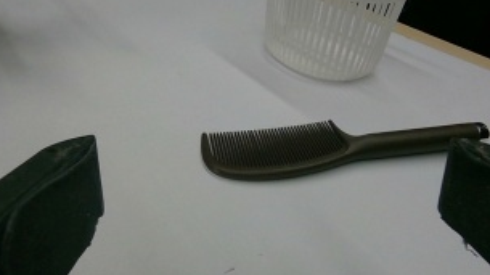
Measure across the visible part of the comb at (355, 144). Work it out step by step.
True size ≈ 21.7 cm
Endpoints: (203, 160), (489, 130)
Apparent size = √((489 - 203)² + (160 - 130)²) = 288 px
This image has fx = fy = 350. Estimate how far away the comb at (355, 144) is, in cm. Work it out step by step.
Distance = focal length × true size / apparent size = 350 × 21.7 / 288 = 26.4 cm
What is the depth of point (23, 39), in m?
0.37
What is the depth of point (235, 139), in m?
0.26
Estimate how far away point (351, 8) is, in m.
0.29
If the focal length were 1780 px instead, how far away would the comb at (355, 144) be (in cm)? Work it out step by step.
Distance = focal length × true size / apparent size = 1780 × 21.7 / 288 = 134.1 cm
